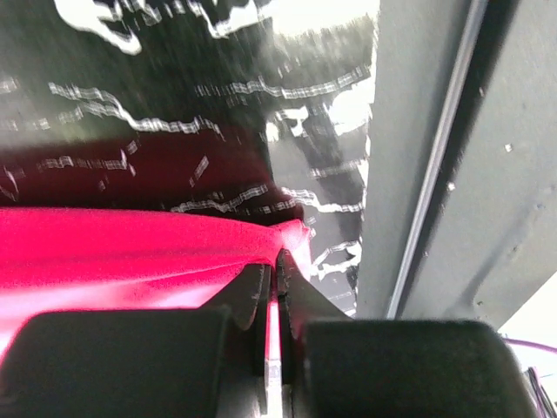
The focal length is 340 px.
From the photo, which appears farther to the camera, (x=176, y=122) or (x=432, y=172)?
(x=432, y=172)

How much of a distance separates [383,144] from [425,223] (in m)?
0.073

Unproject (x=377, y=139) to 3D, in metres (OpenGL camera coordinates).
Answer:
(0.039, 0.029, -0.135)

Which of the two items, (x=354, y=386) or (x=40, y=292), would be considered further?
(x=40, y=292)

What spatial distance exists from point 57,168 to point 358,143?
112 mm

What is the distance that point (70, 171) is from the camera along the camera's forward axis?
0.395 ft

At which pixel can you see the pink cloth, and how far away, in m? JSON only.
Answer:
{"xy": [130, 252], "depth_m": 0.133}

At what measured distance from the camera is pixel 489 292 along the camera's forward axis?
0.911 ft

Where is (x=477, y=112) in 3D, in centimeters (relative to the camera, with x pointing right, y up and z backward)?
(7.8, 3.9, -13.3)

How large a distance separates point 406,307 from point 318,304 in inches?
8.73

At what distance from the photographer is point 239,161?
0.431ft

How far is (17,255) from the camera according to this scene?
12.4 cm

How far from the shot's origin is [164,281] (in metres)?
0.148

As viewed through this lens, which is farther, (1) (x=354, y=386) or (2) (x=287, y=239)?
(2) (x=287, y=239)

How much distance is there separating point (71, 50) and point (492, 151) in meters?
0.163

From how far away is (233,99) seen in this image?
0.365 feet

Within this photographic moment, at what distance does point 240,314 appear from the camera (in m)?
0.076

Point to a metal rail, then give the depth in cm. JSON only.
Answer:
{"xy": [434, 174], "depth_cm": 15.8}

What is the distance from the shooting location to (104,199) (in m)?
0.134
